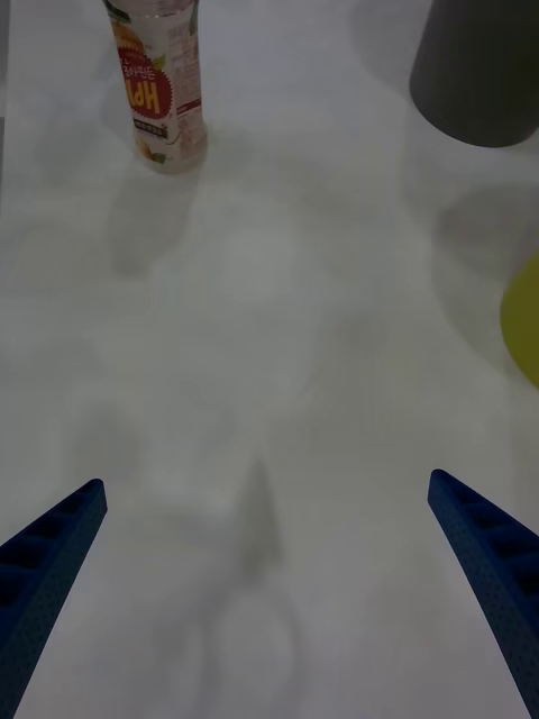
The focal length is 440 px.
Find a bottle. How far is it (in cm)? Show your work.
Pixel: (158, 96)
Edges: (125, 87), (200, 82)
Size in the image = sqrt((200 - 125)^2 + (87 - 82)^2) = 75 px
Physical size: about 5.9 cm
Distance from the camera = focal length * physical size / size in the image = 440 * 5.9 / 75 = 34.6 cm
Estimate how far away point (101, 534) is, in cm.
28.7
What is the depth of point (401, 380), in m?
0.36
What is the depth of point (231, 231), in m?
0.39
